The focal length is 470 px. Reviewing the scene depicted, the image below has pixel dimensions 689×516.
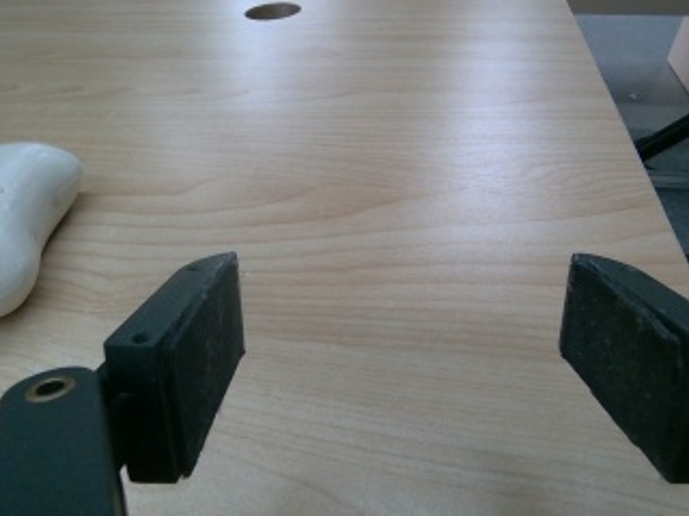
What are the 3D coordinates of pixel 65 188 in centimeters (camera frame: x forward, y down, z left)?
(20.0, -2.9, 11.6)

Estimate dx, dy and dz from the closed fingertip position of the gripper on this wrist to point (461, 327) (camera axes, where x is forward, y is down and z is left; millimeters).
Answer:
(35, 16, -23)

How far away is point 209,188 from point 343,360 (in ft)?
0.379

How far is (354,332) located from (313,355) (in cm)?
1.5

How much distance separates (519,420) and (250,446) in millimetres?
73

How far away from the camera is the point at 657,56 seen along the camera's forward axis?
158.0cm

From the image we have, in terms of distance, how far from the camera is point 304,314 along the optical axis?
0.157 meters

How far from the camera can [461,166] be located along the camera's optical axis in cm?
21.2

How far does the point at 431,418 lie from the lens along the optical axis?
0.127 metres

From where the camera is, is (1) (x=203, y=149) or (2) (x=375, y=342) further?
(1) (x=203, y=149)

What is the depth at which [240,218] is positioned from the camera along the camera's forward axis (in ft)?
0.653

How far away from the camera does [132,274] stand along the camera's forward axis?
0.180m

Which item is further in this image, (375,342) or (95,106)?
(95,106)

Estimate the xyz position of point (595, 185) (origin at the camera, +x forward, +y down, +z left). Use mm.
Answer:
(193, -31, -106)

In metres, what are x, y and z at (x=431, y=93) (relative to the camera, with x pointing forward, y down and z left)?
(0.270, -0.096, -0.051)

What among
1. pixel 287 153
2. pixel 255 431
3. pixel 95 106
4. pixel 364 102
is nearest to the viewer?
pixel 255 431

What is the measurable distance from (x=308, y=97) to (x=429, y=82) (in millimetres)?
73

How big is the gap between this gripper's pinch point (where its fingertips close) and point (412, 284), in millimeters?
52

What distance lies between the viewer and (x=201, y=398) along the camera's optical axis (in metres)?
0.078

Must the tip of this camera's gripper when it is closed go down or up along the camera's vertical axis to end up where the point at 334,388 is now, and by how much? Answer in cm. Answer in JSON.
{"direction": "down", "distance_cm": 3.2}

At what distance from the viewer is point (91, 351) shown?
0.508ft

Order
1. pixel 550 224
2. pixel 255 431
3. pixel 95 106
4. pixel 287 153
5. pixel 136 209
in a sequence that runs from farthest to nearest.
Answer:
pixel 95 106
pixel 287 153
pixel 136 209
pixel 550 224
pixel 255 431

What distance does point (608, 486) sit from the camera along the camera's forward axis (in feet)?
0.358

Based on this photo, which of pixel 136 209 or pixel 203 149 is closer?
pixel 136 209

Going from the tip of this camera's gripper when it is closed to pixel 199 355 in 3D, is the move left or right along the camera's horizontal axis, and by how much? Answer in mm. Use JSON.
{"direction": "left", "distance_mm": 37}

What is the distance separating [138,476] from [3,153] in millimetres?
180

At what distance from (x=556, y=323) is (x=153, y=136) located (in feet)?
0.735
